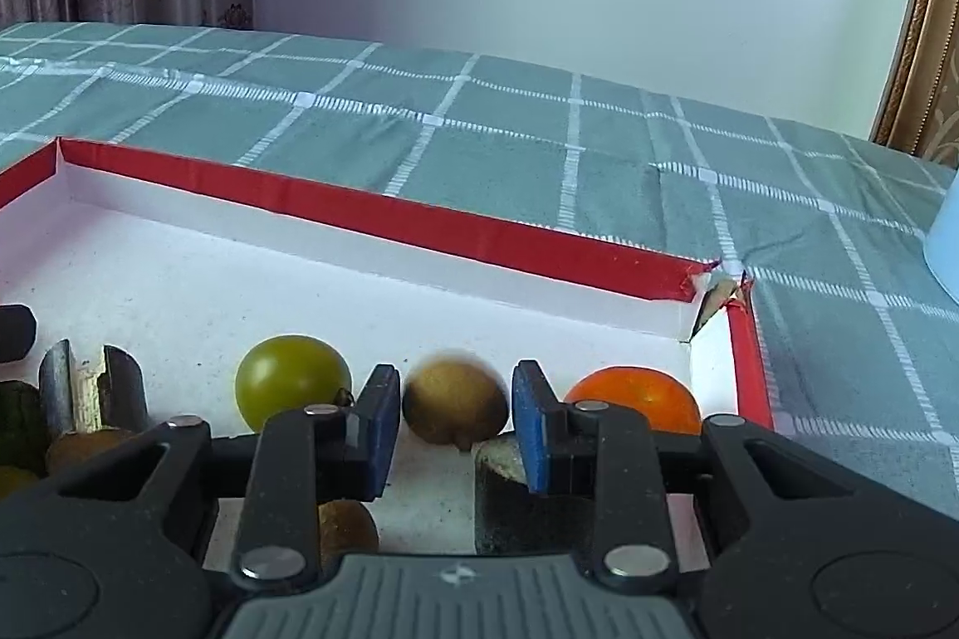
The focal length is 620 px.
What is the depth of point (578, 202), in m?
0.332
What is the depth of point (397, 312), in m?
0.236
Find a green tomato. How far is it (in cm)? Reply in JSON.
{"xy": [293, 378], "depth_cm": 16.6}
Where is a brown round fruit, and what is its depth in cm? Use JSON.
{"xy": [455, 397], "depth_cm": 13.2}
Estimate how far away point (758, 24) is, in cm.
84.1
